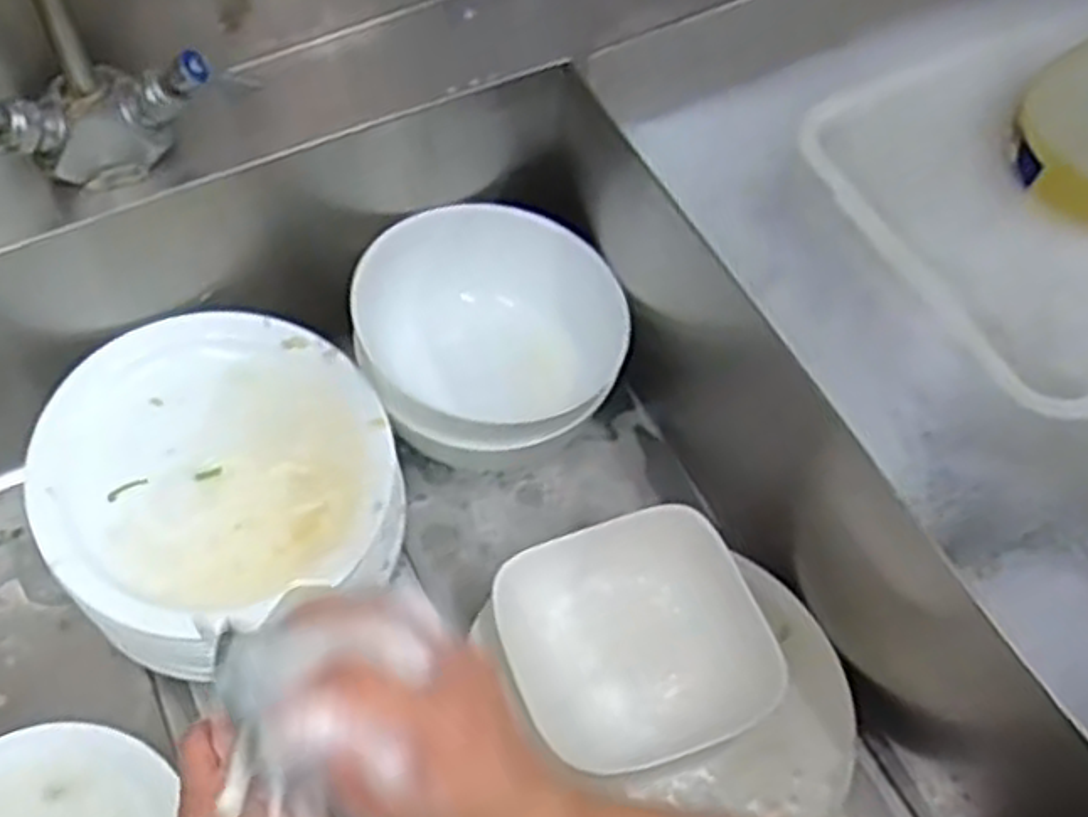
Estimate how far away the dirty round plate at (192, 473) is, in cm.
69.1
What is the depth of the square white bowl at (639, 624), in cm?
63.9
